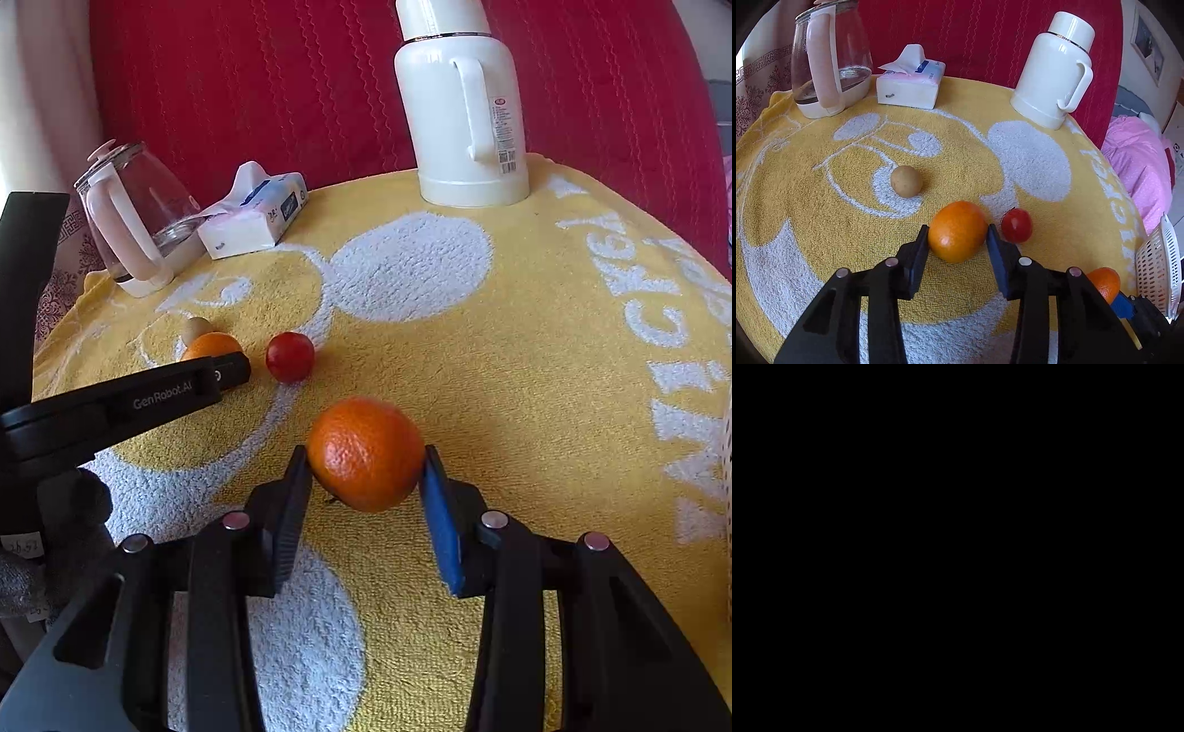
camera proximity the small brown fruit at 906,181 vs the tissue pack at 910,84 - the small brown fruit
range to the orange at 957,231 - 4.0in
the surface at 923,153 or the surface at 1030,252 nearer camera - the surface at 1030,252
